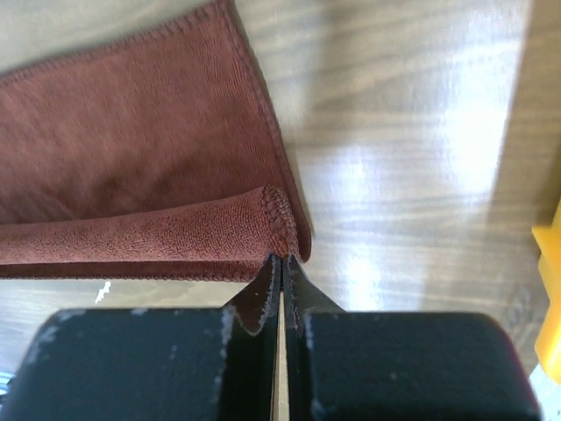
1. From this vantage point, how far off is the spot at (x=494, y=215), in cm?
17.6 cm
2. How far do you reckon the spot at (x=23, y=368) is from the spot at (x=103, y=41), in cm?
19.9 cm
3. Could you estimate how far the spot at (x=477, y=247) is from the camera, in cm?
19.0 cm
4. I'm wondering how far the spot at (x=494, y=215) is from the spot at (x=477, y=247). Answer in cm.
2.3 cm
